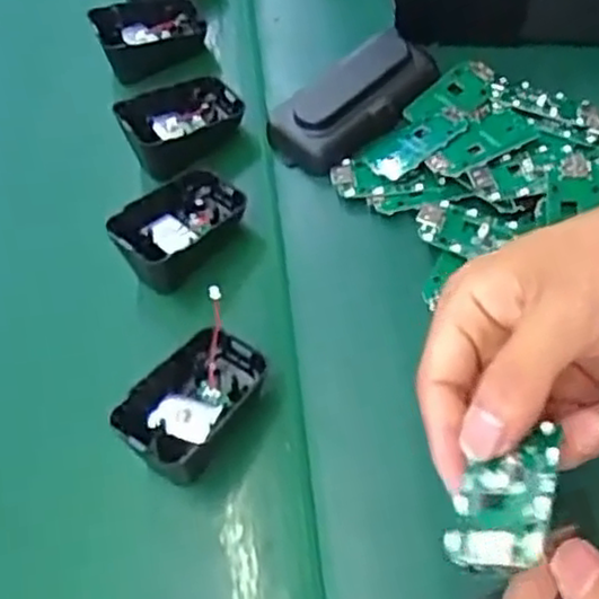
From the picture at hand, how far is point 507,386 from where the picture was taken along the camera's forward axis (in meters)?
0.27

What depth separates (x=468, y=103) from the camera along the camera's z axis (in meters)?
0.45

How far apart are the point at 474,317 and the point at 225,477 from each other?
160mm

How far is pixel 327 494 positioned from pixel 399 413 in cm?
5.1

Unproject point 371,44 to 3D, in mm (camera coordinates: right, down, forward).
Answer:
(44, -157, 457)

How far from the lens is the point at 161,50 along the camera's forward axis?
0.49 meters

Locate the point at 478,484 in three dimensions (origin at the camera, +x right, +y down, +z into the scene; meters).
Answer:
(0.060, 0.060, 0.264)

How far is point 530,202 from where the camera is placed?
39.8cm

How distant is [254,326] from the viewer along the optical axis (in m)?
0.42

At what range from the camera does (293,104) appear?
1.445 ft

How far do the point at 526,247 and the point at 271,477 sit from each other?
0.17 meters

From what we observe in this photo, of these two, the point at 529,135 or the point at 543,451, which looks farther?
the point at 529,135

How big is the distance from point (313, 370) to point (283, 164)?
0.400 feet

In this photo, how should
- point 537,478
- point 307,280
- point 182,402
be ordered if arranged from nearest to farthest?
point 537,478
point 182,402
point 307,280

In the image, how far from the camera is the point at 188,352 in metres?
0.39

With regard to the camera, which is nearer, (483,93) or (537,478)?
(537,478)

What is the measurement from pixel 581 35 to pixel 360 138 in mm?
159

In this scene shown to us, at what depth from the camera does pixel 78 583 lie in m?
0.94

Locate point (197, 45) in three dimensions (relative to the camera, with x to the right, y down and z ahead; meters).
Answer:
(-0.067, -0.167, 0.499)

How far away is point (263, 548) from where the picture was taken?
0.36 meters

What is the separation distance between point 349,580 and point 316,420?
76mm

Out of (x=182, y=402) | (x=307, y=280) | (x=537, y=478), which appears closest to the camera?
(x=537, y=478)

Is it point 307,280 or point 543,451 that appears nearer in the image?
point 543,451
